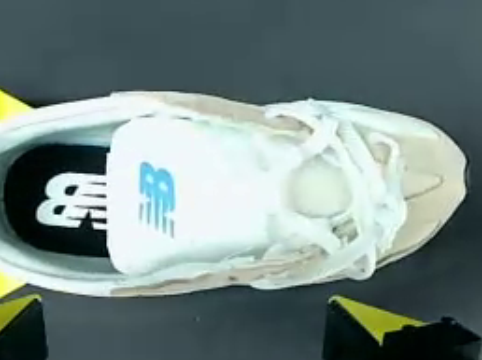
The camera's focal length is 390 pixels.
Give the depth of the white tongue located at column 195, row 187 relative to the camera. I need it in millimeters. Estimated at 146 millimeters.
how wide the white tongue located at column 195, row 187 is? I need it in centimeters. That'd be about 5.1 centimeters.
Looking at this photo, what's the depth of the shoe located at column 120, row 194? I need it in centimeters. Close to 14.1 centimeters.
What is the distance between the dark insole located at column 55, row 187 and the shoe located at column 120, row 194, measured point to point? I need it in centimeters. Somewhere around 7.7 centimeters.
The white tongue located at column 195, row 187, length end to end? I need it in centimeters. 8.9 centimeters, roughly.
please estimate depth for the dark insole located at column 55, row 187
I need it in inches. 8.0 inches from the camera.
